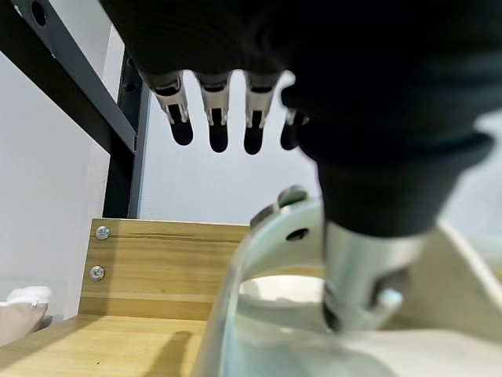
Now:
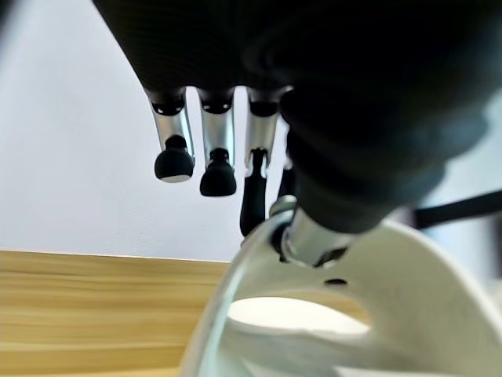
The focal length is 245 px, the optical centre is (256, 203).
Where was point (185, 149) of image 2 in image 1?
moved
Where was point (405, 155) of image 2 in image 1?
on the gripper
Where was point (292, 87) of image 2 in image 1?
on the gripper
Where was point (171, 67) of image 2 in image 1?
on the gripper
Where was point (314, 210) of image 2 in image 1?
on the gripper
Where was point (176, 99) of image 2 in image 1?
on the gripper
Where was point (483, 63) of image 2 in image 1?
on the gripper
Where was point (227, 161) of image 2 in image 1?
moved
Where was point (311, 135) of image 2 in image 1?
on the gripper
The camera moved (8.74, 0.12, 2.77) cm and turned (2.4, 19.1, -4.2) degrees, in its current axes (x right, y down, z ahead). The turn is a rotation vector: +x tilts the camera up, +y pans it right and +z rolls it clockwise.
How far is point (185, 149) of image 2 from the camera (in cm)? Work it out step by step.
Match in image 1: it moved, so can't triangulate
Depth ≈ 13.8 cm
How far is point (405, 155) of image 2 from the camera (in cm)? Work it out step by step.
Match in image 1: it moves with the camera, so can't triangulate
Depth ≈ 4.7 cm
